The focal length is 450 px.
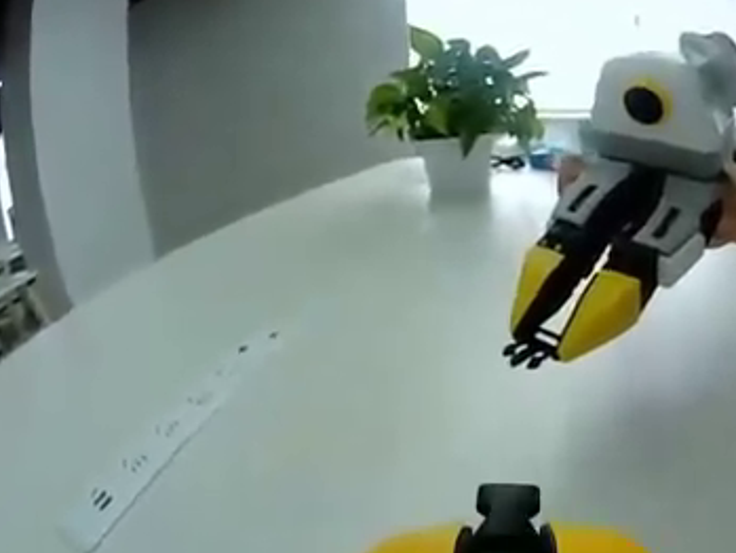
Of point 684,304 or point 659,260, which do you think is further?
point 684,304

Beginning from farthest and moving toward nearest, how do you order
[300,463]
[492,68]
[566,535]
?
[492,68] → [300,463] → [566,535]

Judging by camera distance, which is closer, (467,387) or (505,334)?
(467,387)

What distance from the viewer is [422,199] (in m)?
0.916

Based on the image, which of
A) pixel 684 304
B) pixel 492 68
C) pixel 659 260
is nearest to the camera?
pixel 659 260

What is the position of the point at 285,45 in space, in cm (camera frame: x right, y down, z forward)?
(-56.9, -135.5, 239.9)

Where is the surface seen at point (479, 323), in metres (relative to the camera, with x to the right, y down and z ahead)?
(0.095, 0.040, 0.370)

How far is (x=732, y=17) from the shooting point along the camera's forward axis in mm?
1384

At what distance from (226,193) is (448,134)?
2.290 meters

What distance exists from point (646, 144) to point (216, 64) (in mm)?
2969

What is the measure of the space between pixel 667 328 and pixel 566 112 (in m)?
2.082

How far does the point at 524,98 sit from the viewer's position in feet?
2.737

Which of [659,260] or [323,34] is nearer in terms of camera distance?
[659,260]

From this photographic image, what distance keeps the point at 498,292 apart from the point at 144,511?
1.191 ft

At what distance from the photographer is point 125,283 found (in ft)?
2.595

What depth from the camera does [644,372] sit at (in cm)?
25.6

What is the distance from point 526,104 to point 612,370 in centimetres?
66.2

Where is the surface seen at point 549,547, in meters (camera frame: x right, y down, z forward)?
(0.037, 0.060, 0.080)

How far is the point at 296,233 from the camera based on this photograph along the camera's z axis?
82.2 cm

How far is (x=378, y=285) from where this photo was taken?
0.494m

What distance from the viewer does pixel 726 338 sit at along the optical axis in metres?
0.265

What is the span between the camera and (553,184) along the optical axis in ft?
3.044

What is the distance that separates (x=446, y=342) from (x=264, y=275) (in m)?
0.344
